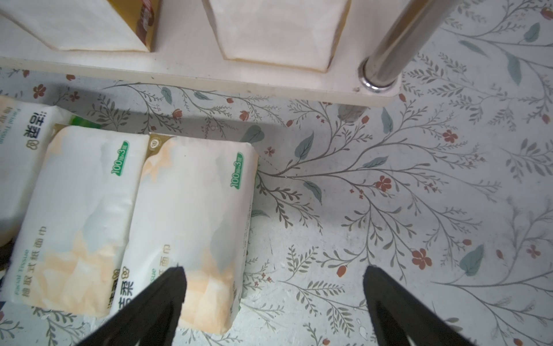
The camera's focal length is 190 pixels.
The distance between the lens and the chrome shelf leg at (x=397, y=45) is 12 cm.
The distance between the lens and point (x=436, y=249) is 19 cm.
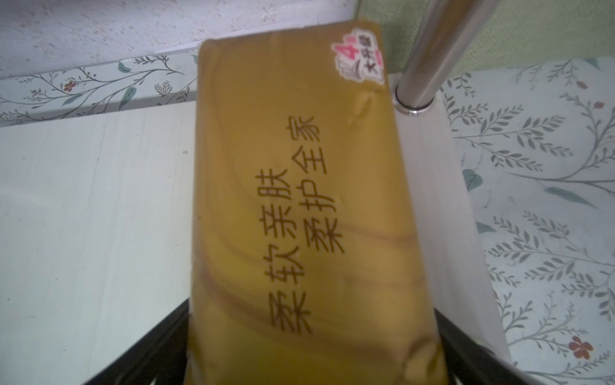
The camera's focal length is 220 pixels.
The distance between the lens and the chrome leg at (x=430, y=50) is 12 cm.
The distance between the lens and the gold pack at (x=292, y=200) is 6 cm.
